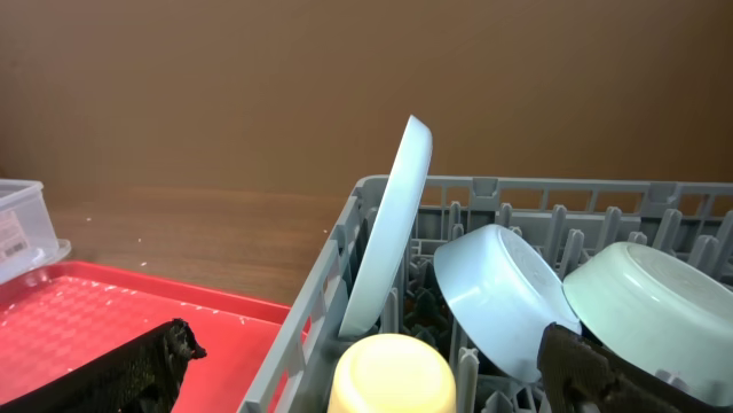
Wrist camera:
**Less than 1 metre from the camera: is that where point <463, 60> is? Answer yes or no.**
Yes.

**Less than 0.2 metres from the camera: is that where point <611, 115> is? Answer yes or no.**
No.

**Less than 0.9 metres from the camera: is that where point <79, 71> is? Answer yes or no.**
Yes.

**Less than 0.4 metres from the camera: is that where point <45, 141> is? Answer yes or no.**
No.

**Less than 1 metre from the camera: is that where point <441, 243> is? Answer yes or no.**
Yes.

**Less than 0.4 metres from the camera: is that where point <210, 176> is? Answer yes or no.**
No.

